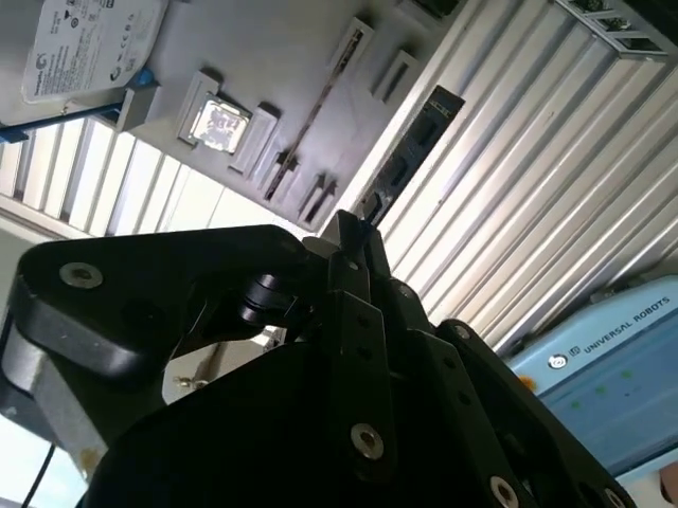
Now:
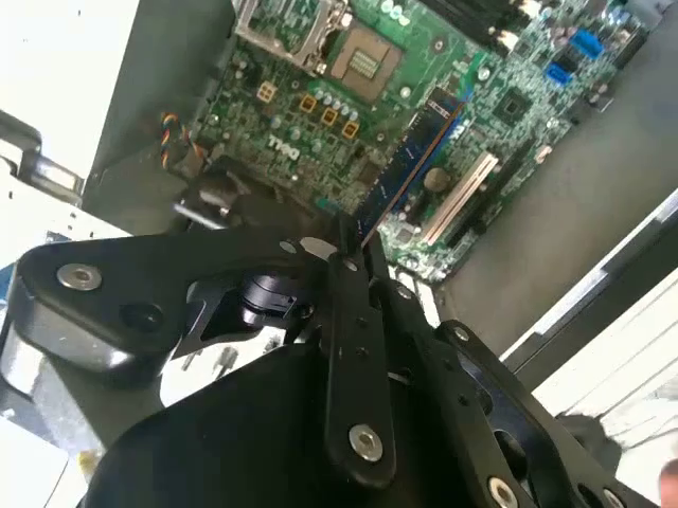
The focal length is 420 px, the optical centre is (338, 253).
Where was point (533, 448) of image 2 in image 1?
on the gripper
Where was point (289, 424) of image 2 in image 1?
on the gripper
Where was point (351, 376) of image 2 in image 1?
on the gripper
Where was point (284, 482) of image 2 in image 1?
on the gripper
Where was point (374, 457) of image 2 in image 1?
on the gripper
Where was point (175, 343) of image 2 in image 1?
on the gripper
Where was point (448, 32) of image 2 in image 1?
out of view
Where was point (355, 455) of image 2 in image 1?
on the gripper
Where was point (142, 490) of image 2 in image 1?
on the gripper
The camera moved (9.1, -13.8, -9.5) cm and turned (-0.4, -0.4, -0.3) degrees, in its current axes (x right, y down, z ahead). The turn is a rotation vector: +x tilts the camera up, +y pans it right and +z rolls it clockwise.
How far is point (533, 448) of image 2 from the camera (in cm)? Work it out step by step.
Match in image 1: it moves with the camera, so can't triangulate
Estimated depth ≈ 8.8 cm
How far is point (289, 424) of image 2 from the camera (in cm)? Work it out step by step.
Match in image 1: it moves with the camera, so can't triangulate
Estimated depth ≈ 6.9 cm
